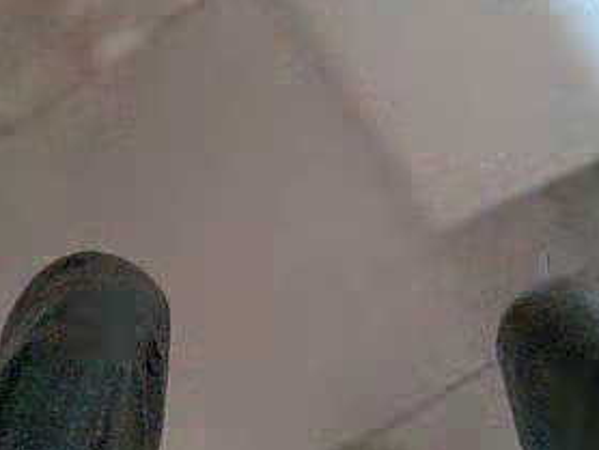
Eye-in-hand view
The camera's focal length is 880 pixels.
**what depth is the spot at pixel (61, 20) at
(in m)**
0.68 meters

**what depth is the spot at pixel (147, 39) at
(in m)**
0.68 meters

**what depth is the spot at pixel (436, 259) at
(in m)**
0.66 meters

**what depth is the spot at pixel (384, 298) at
(in m)**
0.66 meters

**what depth is the spot at pixel (408, 427) at
(in m)**
0.65 meters

**what depth is the spot at pixel (134, 91) at
(in m)**
0.68 meters

**What's the range from the camera to the spot at pixel (18, 143)? (in m)**
0.67 meters

